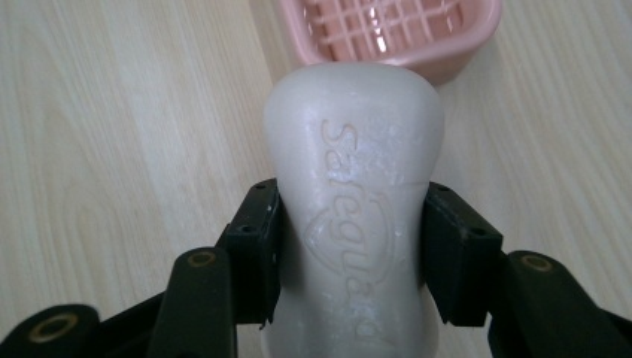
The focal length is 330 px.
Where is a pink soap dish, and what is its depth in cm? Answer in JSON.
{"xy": [424, 35], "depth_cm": 13.0}
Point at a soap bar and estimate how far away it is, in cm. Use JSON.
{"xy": [354, 123], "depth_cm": 7.0}
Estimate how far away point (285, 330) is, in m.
0.077
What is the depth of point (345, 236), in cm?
7.0
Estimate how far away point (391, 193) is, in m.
0.071
